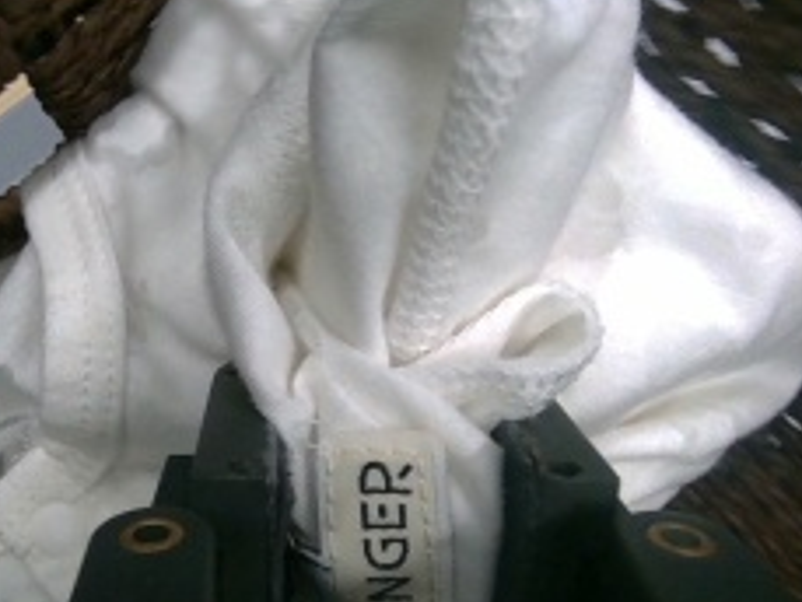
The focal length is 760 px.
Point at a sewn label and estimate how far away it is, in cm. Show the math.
Location: (379, 467)
Opposite edges: (329, 577), (448, 574)
Apparent size = √((448 - 329)² + (577 - 574)²) = 119 px
Physical size ≈ 1.4 cm
Distance from the camera = focal length · physical size / apparent size = 760 · 1.4 / 119 = 8.9 cm
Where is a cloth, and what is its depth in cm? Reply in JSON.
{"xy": [397, 208], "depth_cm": 8.6}
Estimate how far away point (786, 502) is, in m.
0.17
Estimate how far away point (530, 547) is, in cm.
7.8
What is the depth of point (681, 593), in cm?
6.4
